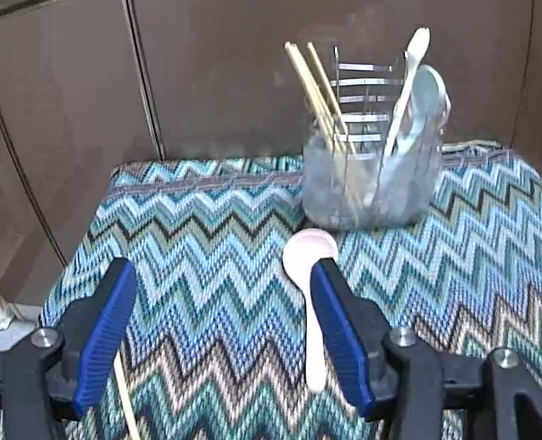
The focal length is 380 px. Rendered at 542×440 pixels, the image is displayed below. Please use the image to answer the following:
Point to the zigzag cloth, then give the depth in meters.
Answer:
(503, 273), 0.320 meters

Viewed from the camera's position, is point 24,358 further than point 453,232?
No

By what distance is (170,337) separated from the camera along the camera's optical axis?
296 millimetres

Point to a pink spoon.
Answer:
[304, 257]

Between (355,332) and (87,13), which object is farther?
(87,13)

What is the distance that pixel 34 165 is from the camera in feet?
1.684

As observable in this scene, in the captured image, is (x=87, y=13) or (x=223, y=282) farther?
(x=87, y=13)

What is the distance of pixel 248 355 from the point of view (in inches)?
11.17

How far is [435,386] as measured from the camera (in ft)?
0.216

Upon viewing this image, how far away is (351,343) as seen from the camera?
84 millimetres

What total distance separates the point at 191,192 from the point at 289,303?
0.664 feet

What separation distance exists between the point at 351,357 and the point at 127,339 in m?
0.260

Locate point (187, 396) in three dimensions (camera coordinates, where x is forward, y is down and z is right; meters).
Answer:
(0.255, 0.135, -0.058)

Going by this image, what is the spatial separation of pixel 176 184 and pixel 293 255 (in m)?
0.200

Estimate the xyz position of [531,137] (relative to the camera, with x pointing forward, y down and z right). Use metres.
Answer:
(0.524, -0.120, 0.458)

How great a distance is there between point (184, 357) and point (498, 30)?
21.67 inches

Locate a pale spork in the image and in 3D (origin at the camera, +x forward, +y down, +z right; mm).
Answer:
(409, 78), at (339, -136, 143)

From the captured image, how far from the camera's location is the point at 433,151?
0.334 m

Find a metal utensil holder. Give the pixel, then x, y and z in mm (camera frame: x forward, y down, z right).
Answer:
[373,176], at (343, -39, 97)

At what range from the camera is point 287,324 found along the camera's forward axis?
30.5 cm

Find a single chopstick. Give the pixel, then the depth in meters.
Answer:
(133, 425), 0.228 meters

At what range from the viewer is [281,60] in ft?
1.420
